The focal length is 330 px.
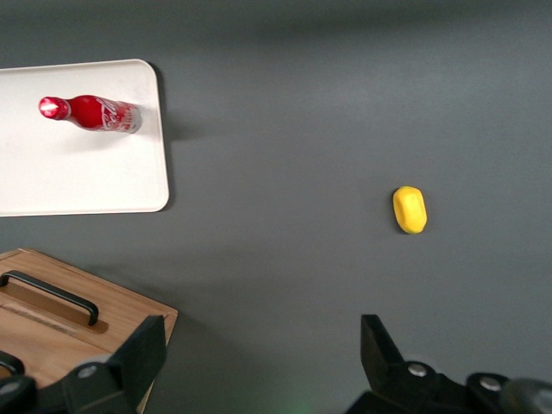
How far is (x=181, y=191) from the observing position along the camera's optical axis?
0.606 meters

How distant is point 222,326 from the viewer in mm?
650

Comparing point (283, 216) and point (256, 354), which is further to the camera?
point (256, 354)

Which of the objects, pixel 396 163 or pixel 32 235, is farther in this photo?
pixel 32 235

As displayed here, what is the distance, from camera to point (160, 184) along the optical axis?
60.6 cm

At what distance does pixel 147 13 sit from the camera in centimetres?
55.3

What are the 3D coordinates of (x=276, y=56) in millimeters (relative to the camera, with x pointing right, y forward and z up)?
(-6, 551, 251)

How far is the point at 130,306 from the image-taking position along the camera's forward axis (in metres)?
0.596

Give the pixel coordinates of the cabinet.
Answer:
[77,324]

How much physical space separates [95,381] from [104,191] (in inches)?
23.54

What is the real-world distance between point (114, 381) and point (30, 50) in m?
0.703

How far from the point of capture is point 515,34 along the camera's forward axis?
20.44 inches

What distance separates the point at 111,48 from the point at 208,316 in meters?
0.516

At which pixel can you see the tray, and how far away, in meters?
[95,186], 0.617 meters

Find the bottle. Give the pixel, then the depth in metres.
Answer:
[97, 114], 0.469 metres

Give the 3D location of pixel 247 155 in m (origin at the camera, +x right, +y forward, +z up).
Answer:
(-0.058, 0.585, 0.091)

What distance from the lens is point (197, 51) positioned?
559 millimetres

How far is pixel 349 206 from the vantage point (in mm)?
588

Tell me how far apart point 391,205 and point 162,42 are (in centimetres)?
48.3

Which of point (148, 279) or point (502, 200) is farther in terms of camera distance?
point (148, 279)
